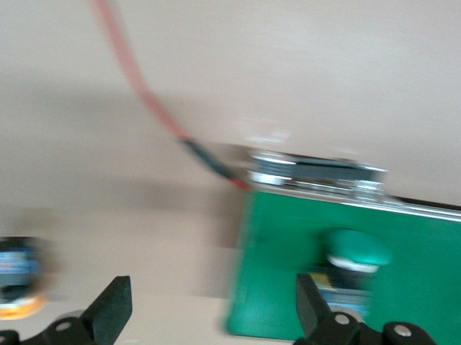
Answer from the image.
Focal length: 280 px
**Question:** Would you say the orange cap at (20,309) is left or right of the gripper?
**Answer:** Left.

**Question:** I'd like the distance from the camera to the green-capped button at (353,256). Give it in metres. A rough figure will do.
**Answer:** 0.23 m.

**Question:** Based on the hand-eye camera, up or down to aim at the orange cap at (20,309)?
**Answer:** Down.

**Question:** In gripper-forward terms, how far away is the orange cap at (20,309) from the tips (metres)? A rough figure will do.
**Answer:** 0.12 m.

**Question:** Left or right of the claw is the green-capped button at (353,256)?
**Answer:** Right.

